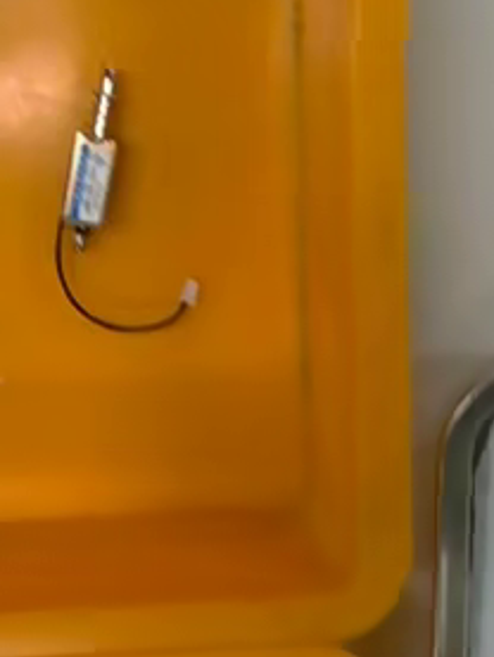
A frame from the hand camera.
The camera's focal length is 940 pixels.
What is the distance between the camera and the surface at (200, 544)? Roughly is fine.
Roughly 0.33 meters from the viewpoint.
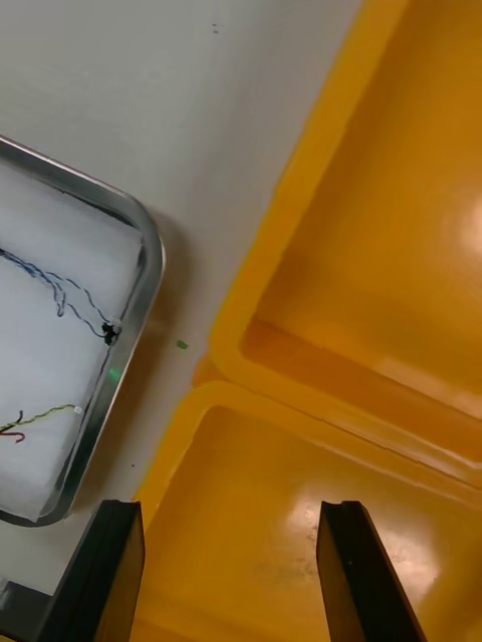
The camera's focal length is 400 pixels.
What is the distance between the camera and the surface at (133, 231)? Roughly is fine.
Roughly 0.25 meters from the viewpoint.
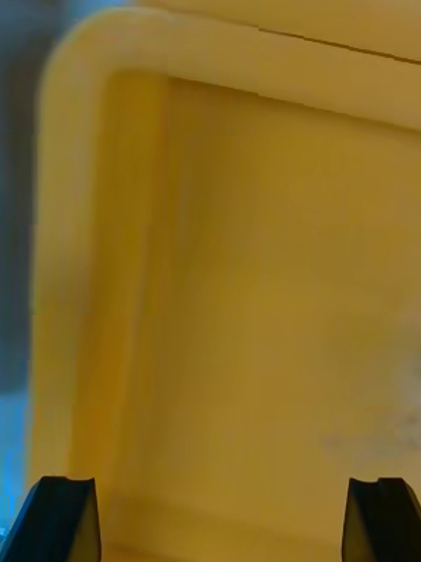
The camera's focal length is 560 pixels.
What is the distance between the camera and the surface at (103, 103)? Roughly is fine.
Roughly 0.14 meters from the viewpoint.
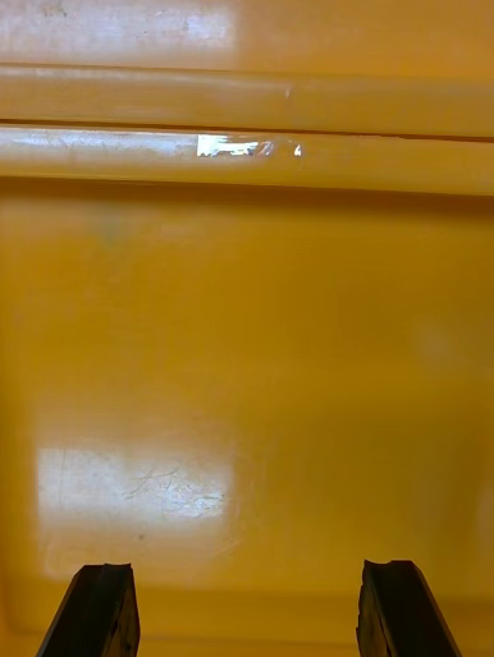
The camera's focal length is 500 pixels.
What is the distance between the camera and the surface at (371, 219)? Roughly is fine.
Roughly 0.22 meters from the viewpoint.
